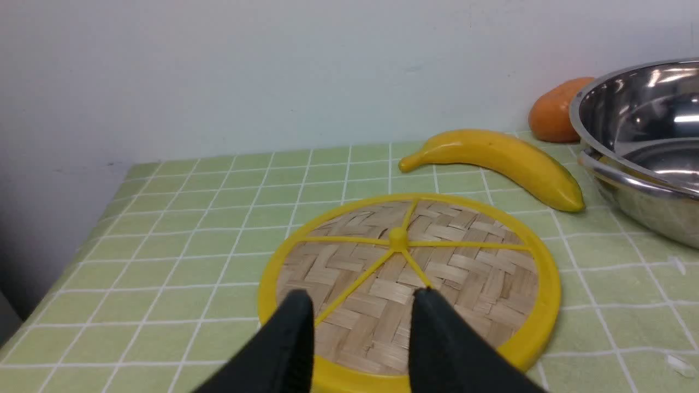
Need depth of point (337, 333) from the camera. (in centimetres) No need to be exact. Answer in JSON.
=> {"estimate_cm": 31}
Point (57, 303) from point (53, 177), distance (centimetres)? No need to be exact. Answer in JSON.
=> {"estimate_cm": 26}
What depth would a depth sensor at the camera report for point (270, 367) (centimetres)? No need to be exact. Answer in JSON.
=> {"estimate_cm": 8}
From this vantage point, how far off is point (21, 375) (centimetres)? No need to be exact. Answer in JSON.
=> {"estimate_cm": 34}
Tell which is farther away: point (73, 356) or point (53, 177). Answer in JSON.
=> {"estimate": "point (53, 177)"}
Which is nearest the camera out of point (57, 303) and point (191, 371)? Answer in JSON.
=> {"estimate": "point (191, 371)"}
